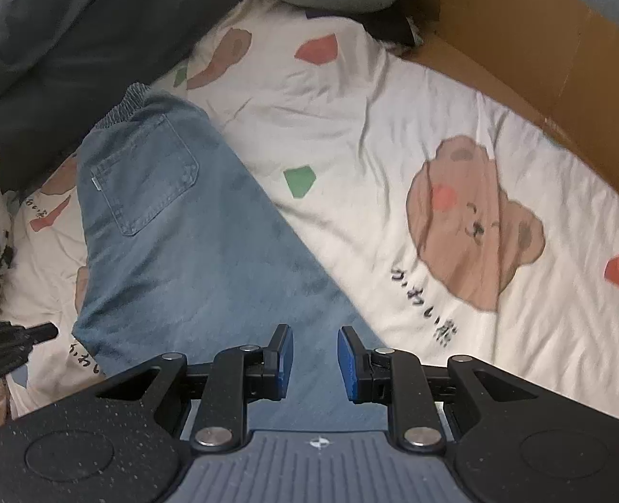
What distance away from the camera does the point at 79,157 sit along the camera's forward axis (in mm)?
492

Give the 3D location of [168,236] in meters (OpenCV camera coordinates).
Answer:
(-0.183, -0.019, 0.437)

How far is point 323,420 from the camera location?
32.2 cm

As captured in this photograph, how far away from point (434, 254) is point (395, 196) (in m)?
0.089

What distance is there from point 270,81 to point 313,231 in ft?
0.940

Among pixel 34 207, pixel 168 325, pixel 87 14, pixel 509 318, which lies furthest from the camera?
pixel 34 207

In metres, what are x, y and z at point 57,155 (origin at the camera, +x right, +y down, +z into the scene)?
(-0.539, -0.202, 0.597)

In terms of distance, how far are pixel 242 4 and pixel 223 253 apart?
507mm

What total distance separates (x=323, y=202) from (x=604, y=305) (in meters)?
0.382

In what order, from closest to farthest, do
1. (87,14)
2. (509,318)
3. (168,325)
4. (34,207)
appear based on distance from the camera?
1. (509,318)
2. (168,325)
3. (87,14)
4. (34,207)

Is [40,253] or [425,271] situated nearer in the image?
[425,271]

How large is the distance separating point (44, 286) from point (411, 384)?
23.27 inches

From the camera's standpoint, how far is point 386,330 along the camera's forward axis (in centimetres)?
36.1

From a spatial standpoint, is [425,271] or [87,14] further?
[87,14]

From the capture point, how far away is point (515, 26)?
41.9 centimetres

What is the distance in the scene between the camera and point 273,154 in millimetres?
488

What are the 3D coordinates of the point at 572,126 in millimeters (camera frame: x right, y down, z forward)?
(415, -198, 424)

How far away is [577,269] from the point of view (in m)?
0.343

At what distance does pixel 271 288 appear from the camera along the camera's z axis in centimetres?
39.5

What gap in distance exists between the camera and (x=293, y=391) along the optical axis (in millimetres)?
338

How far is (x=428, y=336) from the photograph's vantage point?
0.350 meters

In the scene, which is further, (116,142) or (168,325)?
(116,142)
